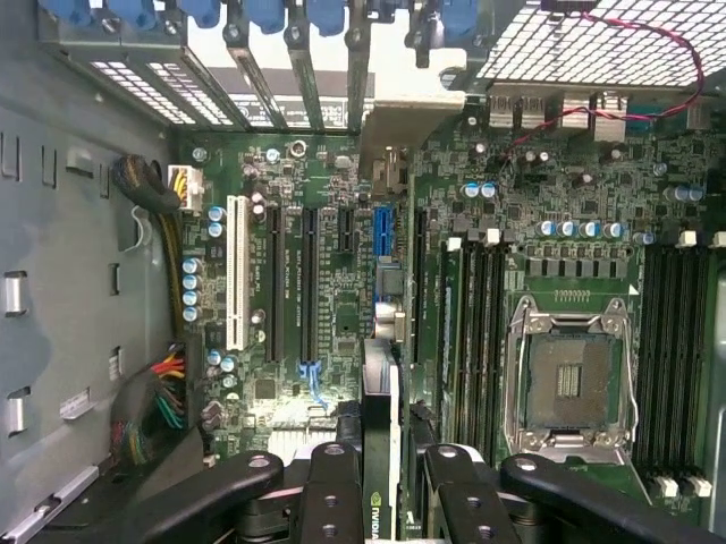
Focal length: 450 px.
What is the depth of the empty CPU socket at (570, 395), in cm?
27.4
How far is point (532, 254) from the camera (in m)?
0.26
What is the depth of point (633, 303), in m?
0.27
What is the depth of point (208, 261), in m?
0.26
